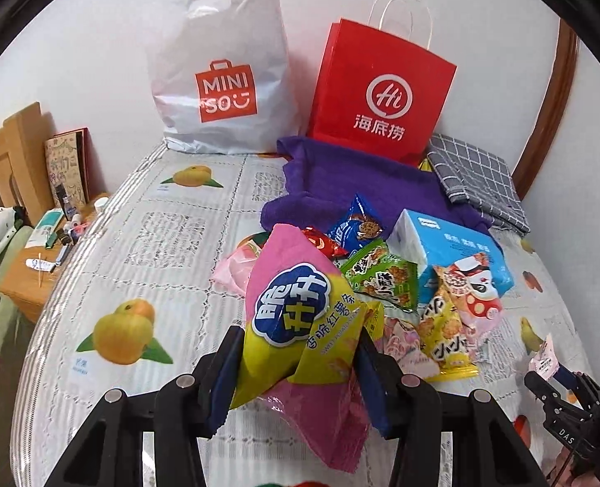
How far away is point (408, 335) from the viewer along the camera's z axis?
0.555 ft

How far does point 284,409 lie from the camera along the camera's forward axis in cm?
8.8

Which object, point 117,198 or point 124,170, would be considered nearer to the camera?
point 117,198

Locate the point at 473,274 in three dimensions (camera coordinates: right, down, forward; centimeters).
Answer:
(16.1, 2.4, 19.4)

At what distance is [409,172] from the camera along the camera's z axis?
1.483ft

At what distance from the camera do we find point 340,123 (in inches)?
16.28

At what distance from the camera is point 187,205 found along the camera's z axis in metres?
0.287

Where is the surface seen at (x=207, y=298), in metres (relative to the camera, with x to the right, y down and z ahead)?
(-0.079, 0.046, 0.204)

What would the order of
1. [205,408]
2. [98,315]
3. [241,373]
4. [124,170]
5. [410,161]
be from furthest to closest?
1. [124,170]
2. [410,161]
3. [98,315]
4. [241,373]
5. [205,408]

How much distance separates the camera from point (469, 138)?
539 mm

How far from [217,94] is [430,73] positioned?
1.186ft

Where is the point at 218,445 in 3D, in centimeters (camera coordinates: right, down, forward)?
(-5.3, 12.8, 11.9)

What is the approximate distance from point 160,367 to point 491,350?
333mm

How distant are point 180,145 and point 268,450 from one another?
44.9cm

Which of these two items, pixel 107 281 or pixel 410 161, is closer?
pixel 107 281

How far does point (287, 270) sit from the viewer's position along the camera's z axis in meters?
0.103

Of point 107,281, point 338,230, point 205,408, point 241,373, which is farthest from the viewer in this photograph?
point 338,230

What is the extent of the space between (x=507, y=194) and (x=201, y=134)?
72.5 cm

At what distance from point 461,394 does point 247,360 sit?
210 mm

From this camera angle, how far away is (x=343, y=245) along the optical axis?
271mm

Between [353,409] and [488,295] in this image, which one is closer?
[353,409]

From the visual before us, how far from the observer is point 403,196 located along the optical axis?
41.4 cm

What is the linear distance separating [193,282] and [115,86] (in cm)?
56.6
